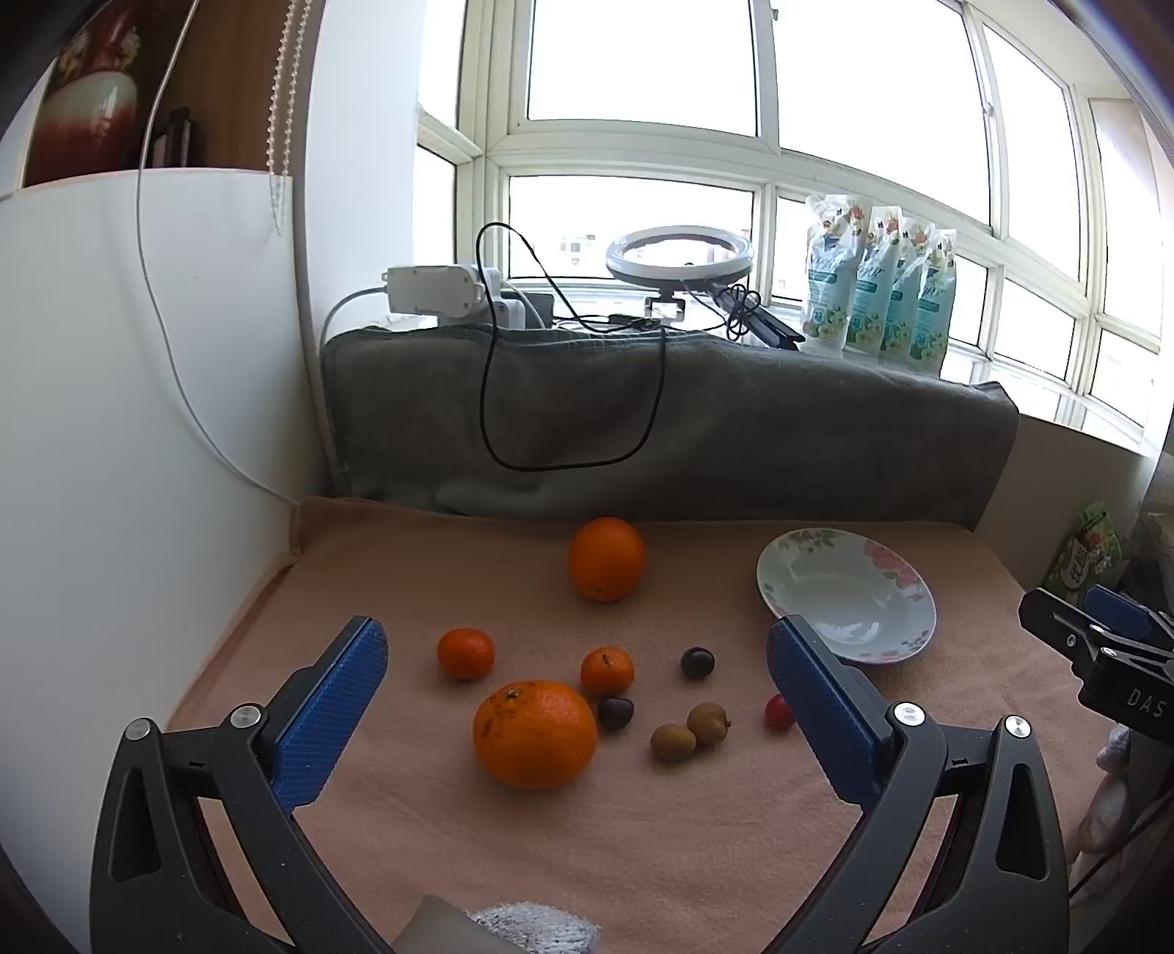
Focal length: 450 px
After turning the image a quarter turn counterclockwise, would the big dimpled orange at column 533, row 734 sit above or below the grey blanket roll at column 734, row 440? Below
If a robot mixed up left and right and fetched what it thought was the left one of the big dimpled orange at column 533, row 734 and the grey blanket roll at column 734, row 440 in this image, which would it bring, the big dimpled orange at column 533, row 734 or the grey blanket roll at column 734, row 440? The grey blanket roll
If a function returns true when its first argument is nearer the camera, does `check(the grey blanket roll at column 734, row 440, the big dimpled orange at column 533, row 734)` return true? No
Sorting objects by depth in ascending order, with depth measured from the camera, which comes last, the grey blanket roll at column 734, row 440 or the big dimpled orange at column 533, row 734? The grey blanket roll
